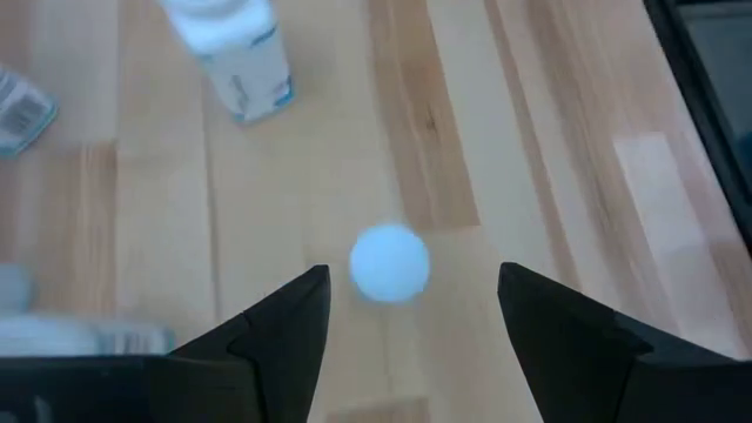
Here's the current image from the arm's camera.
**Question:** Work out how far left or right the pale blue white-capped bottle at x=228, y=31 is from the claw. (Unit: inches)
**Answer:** 2.7 in to the left.

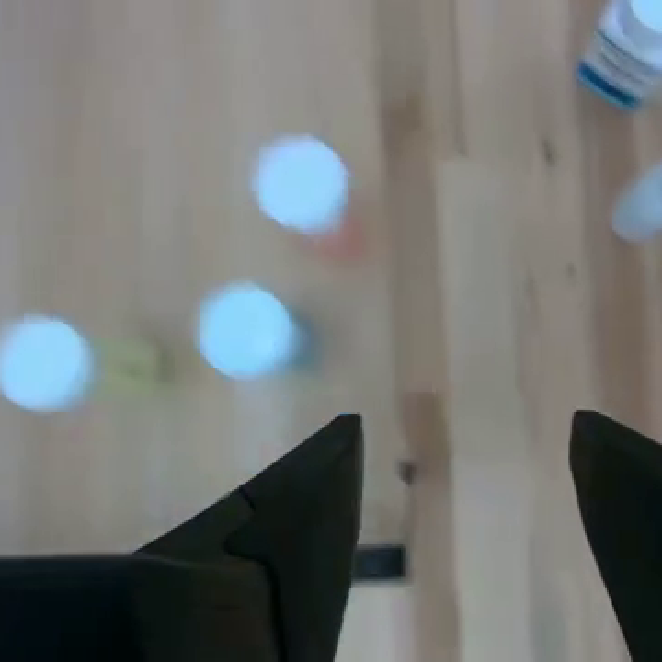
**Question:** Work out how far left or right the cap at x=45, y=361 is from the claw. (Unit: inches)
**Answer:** 4.5 in to the left.

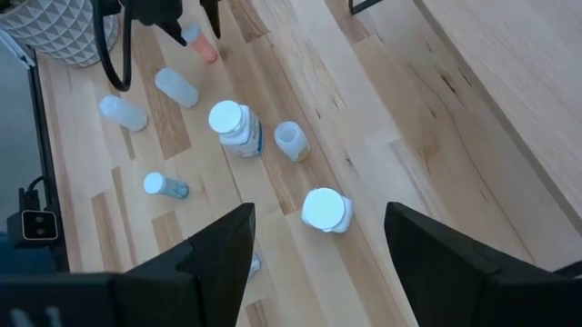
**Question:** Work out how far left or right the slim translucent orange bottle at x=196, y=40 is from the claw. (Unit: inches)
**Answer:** 5.8 in to the left.

